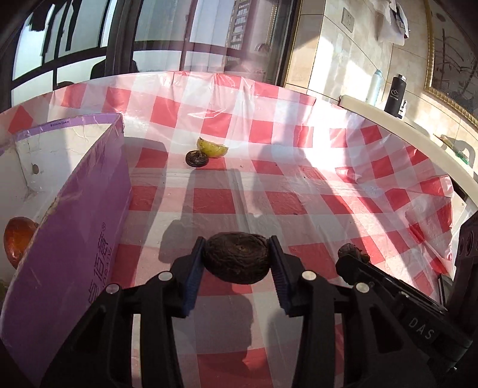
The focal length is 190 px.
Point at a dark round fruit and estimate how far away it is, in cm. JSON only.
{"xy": [238, 258], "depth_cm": 9.4}
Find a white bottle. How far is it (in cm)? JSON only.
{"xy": [375, 82], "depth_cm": 47.5}
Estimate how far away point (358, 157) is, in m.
0.414
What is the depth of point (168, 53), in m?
0.430
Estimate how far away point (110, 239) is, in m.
0.135
